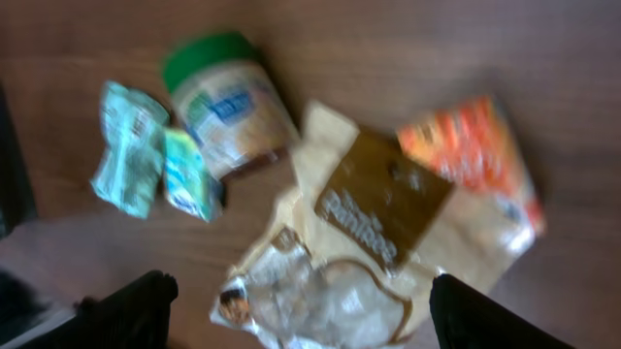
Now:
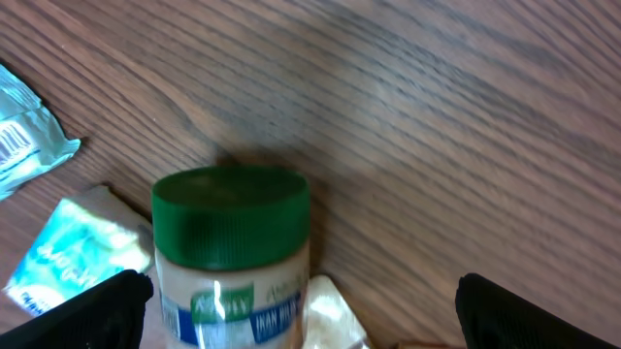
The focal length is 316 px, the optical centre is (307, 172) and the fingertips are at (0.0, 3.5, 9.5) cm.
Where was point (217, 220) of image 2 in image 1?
[174, 59]
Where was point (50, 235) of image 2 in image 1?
[168, 154]
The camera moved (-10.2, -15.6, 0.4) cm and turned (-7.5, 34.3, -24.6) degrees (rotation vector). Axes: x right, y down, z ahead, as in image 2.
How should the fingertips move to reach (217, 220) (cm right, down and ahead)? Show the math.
Match in image 1: (174, 59)
Lens distortion: small
Corrected for the turn = (174, 59) rotated by (7.5, -34.3, 24.6) degrees = (-60, -216)
Parallax in y = -216 - 220 = -436 px
Pixels from centre = -216 - 172 = -388 px
Depth = (focal length × move down - pixels from centre × move ahead) / parallax = (316 × (-15.6) - (-388) × 0.4) / (-436) = (-4929.6 - (-155.2)) / (-436) = -4774.4 / (-436) = 11.0 cm
Right of the camera = (x - centre x) × depth / focal length = (217 - 307) × 11.0 / 316 = -3.1 cm
Down from the camera = (y - centre y) × depth / focal length = (220 - 172) × 11.0 / 316 = 1.7 cm
Offset = (right, down, depth) - fingertips = (-3.1, 1.7, 11.0) - (0.0, 3.5, 9.5) = (-3.1, -1.8, 1.5) cm
If I closed now, would that point be between the fingertips? no
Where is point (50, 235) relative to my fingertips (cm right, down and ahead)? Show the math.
Match in image 1: (168, 154)
Lens distortion: small
Corrected for the turn = (168, 154) rotated by (7.5, -34.3, 24.6) degrees = (-147, -77)
Parallax in y = -77 - 235 = -312 px
Pixels from centre = -77 - 172 = -249 px
Depth = (focal length × move down - pixels from centre × move ahead) / parallax = (316 × (-15.6) - (-249) × 0.4) / (-312) = (-4929.6 - (-99.6)) / (-312) = -4830 / (-312) = 15.5 cm
Right of the camera ≈ -12.8 cm
Down from the camera ≈ 3.1 cm
Offset = (right, down, depth) - fingertips = (-12.8, 3.1, 15.5) - (0.0, 3.5, 9.5) = (-12.8, -0.4, 6.0) cm
If I closed now, would that point be between the fingertips? no
